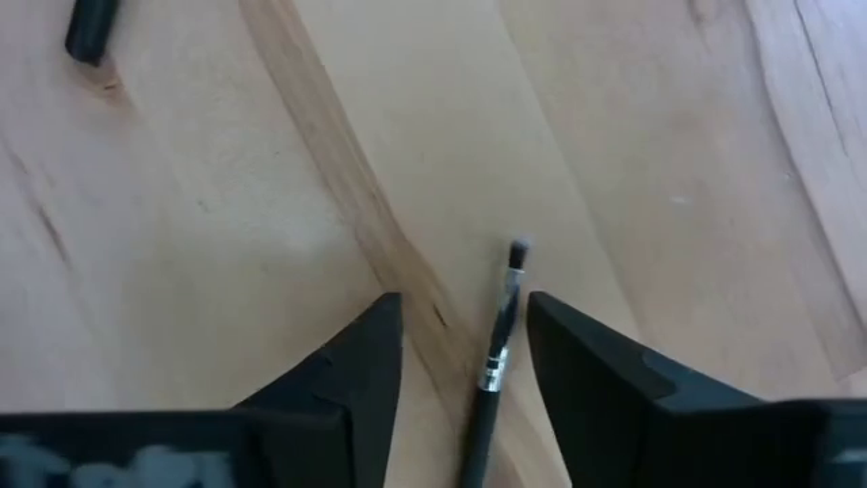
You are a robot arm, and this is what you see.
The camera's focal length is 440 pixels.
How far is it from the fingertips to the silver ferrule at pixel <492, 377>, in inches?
0.7 in
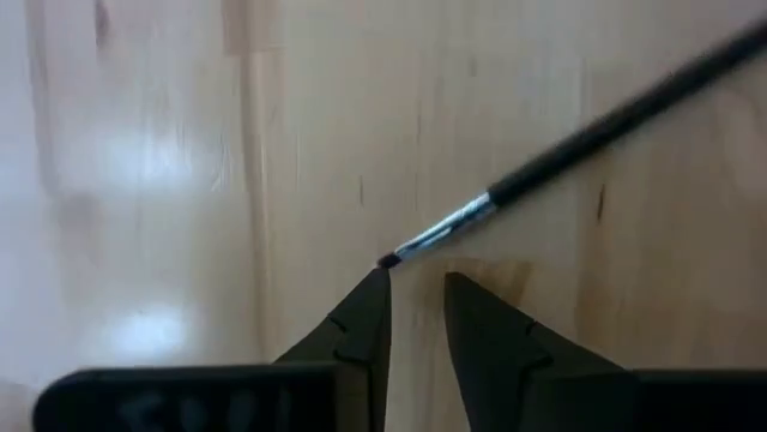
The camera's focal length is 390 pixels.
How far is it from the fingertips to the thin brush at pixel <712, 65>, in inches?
3.4 in
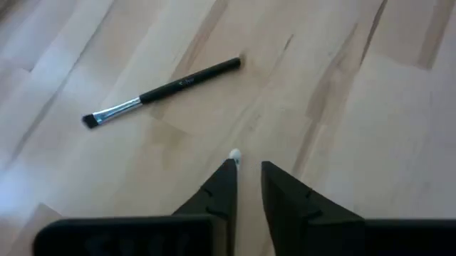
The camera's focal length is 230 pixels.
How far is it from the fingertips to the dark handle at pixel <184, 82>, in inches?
4.0 in
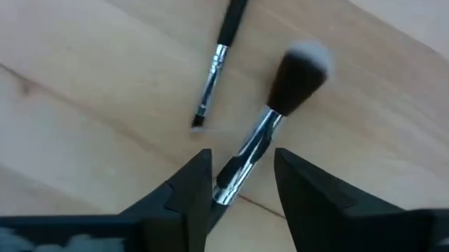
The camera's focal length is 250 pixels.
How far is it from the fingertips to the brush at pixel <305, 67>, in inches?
1.8 in
